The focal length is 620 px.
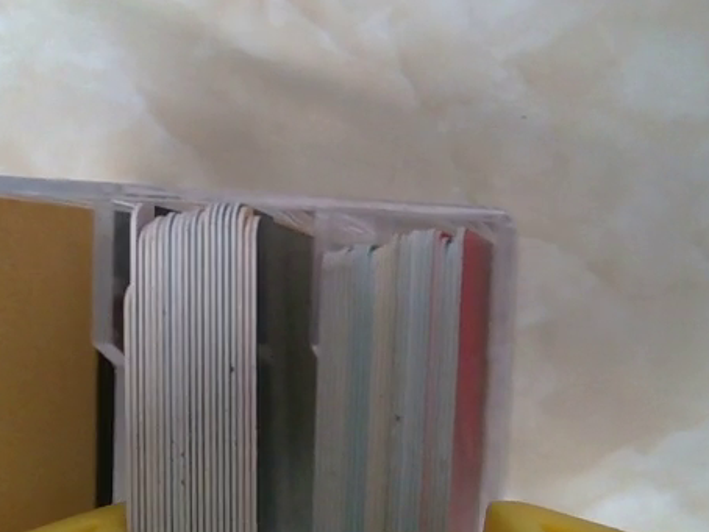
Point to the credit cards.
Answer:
(356, 442)

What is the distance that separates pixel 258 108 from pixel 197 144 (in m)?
0.017

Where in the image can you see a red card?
(470, 418)

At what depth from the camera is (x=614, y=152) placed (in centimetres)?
15.8

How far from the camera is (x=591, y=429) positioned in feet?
0.516

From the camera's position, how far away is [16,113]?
0.141 m

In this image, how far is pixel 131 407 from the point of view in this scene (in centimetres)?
8.3

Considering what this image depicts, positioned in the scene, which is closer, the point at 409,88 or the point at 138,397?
the point at 138,397

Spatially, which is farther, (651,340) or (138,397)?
(651,340)

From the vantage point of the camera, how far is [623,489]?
0.158 metres

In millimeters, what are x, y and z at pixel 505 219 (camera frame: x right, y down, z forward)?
(37, -11, 155)

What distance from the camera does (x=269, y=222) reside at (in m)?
0.088

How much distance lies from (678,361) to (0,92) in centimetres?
17.9

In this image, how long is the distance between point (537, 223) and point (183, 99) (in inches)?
3.60

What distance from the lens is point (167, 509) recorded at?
3.20 inches

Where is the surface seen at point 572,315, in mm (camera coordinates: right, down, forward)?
(54, 13, 157)

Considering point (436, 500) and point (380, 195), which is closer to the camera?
point (436, 500)

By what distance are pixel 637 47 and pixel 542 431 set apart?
9.9 centimetres

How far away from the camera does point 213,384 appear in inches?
3.24
